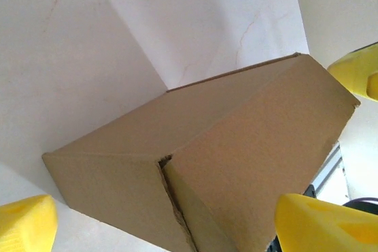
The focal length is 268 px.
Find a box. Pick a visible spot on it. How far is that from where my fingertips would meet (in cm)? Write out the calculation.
Where the fingertips would meet: pixel (165, 208), depth ≈ 9.4 cm
Box: pixel (215, 164), depth ≈ 10.9 cm
Ahead = object depth - fingertip depth = 10.9 - 9.4 = 1.5 cm
Right of the fingertips ≈ 2.1 cm
Down from the fingertips ≈ -1.2 cm
Distance = √(ahead² + right² + down²) = √(1.5² + 2.1² + (-1.2)²) = 2.8 cm
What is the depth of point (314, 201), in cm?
8.3
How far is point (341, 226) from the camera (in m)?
0.067
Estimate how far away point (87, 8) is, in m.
0.254
